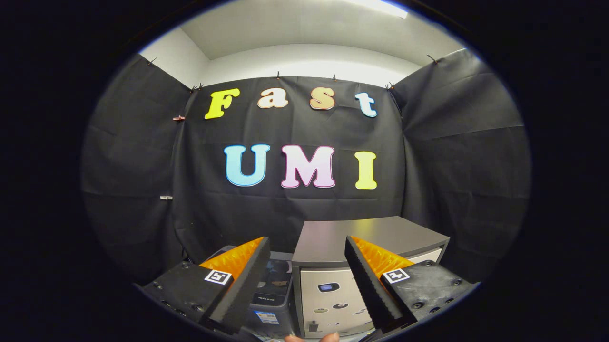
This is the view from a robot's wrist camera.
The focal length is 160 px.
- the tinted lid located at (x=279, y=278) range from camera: 45.7 centimeters
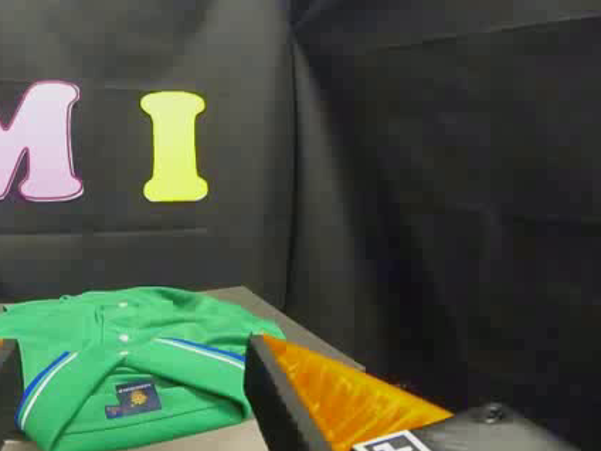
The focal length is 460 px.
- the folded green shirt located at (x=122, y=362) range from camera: 33.0 centimeters
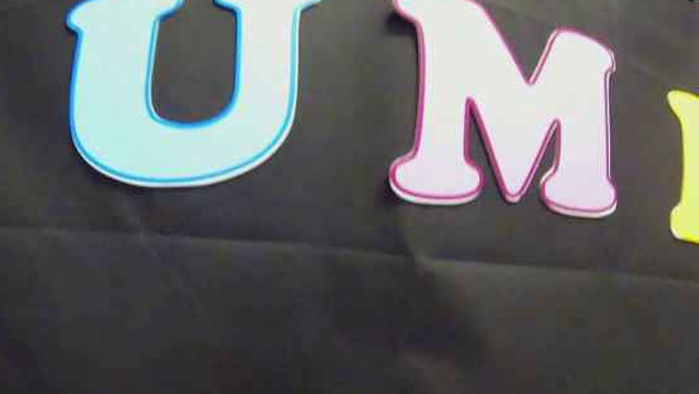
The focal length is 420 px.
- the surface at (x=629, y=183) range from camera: 51.5 centimeters
